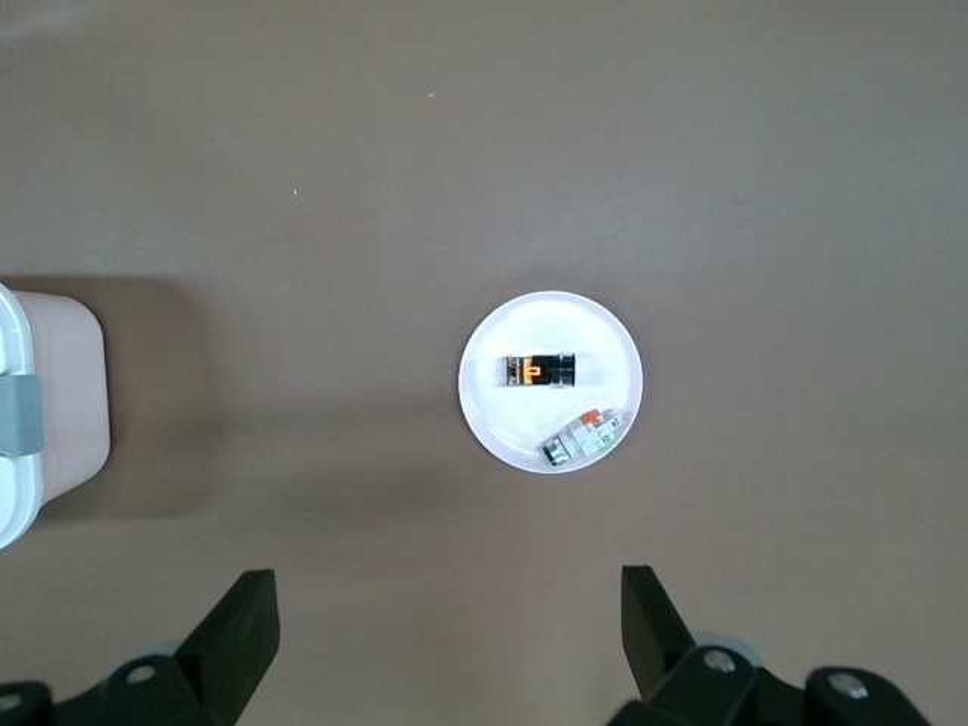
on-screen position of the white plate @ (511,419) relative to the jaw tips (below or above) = above
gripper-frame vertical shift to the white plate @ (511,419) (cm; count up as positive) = -4.8
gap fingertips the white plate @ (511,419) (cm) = 44.5
